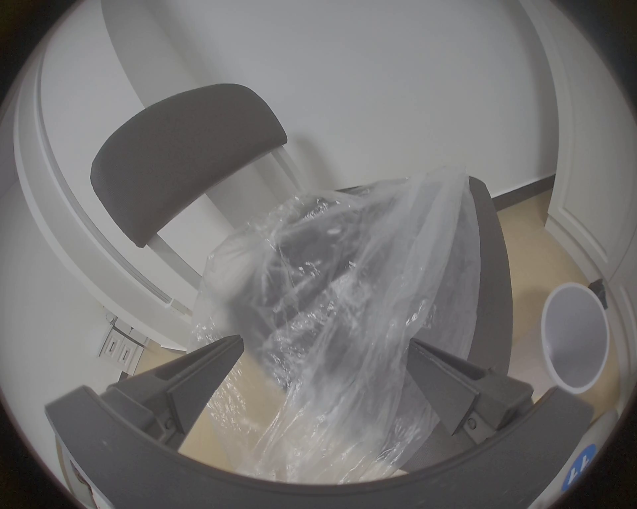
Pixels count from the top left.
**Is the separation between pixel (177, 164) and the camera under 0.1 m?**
no

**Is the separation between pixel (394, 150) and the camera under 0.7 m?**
yes

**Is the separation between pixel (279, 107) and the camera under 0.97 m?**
yes

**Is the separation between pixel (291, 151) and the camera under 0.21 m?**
no

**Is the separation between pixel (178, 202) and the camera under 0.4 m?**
yes

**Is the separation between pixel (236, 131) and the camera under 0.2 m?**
no

